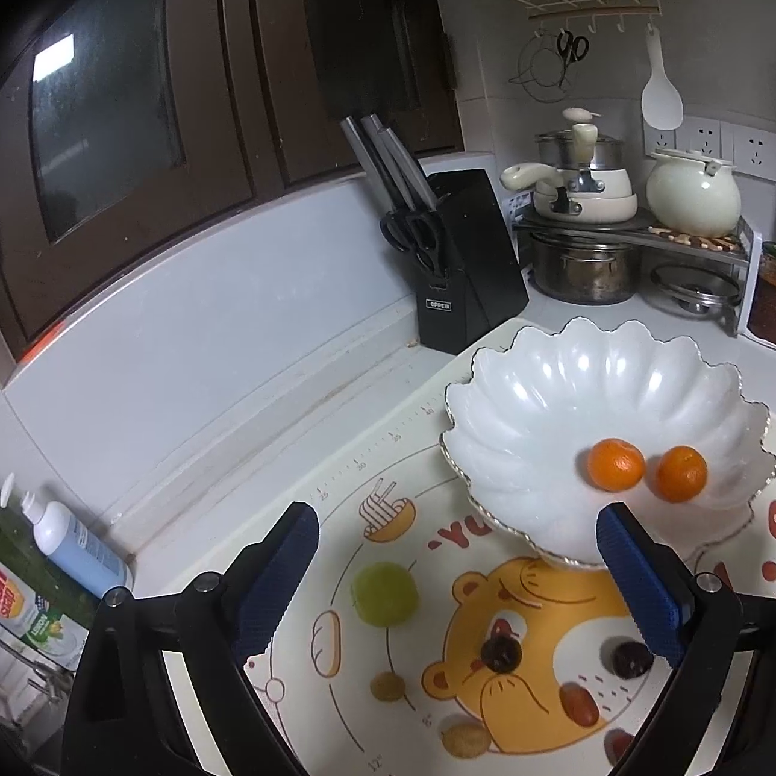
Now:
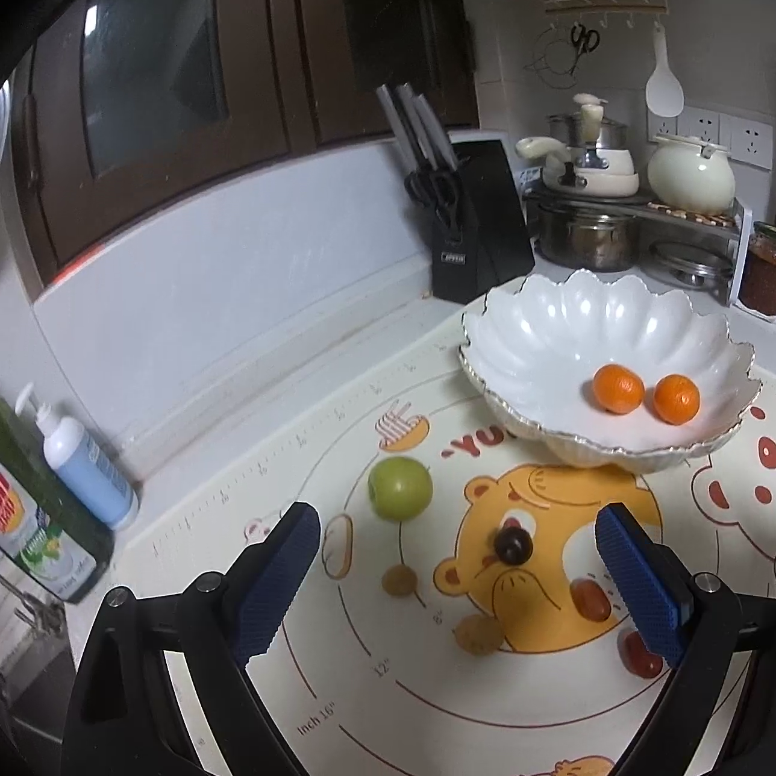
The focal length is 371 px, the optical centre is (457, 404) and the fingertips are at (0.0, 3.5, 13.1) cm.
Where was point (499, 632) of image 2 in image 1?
[487, 735]
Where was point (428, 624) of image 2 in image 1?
[417, 727]
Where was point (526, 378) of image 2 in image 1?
[519, 453]
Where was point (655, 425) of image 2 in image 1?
[657, 505]
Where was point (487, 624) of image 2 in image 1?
[475, 728]
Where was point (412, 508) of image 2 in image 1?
[397, 614]
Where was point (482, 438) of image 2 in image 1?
[471, 526]
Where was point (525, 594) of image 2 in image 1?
[513, 698]
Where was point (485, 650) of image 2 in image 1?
[473, 753]
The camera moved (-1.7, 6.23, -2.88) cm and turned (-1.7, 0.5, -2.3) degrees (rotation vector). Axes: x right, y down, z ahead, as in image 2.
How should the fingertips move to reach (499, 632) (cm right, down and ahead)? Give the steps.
In image 1: (487, 735)
Lens distortion: too large to triangulate
Estimated depth ~ 19.6 cm
Right of the camera ~ 2.6 cm
Down from the camera ~ 14.0 cm
Offset = (right, down, depth) - fingertips = (2.6, 14.0, 19.6) - (0.0, 3.5, 13.1) = (2.6, 10.5, 6.5) cm
Would the fingertips close on that exact spot? no
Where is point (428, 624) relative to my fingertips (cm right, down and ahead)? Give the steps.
In image 1: (417, 727)
Lens distortion: too large to triangulate
Estimated depth ~ 20.7 cm
Right of the camera ~ -1.9 cm
Down from the camera ~ 14.1 cm
Offset = (right, down, depth) - fingertips = (-1.9, 14.1, 20.7) - (0.0, 3.5, 13.1) = (-1.9, 10.6, 7.6) cm
Would the fingertips close on that exact spot? no
